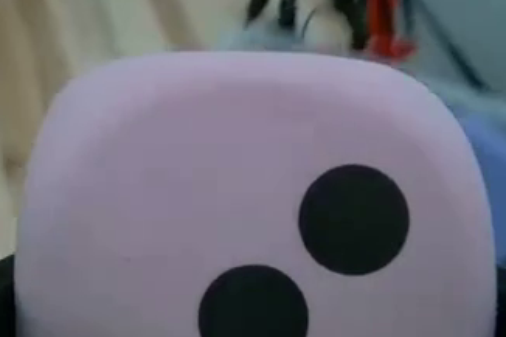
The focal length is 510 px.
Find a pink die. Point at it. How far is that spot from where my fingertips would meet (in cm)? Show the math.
Where the fingertips would meet: pixel (241, 262), depth ≈ 10.9 cm
Pink die: pixel (256, 269), depth ≈ 7.7 cm
Forward = object depth − fingertip depth = 7.7 − 10.9 = -3.2 cm
Right of the fingertips ≈ -0.1 cm
Down from the fingertips ≈ -0.4 cm
Straight-line distance = √(forward² + right² + down²) = √((-3.2)² + (-0.1)² + (-0.4)²) = 3.2 cm
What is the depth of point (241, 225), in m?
0.077
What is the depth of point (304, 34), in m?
0.544
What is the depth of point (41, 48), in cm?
45.8
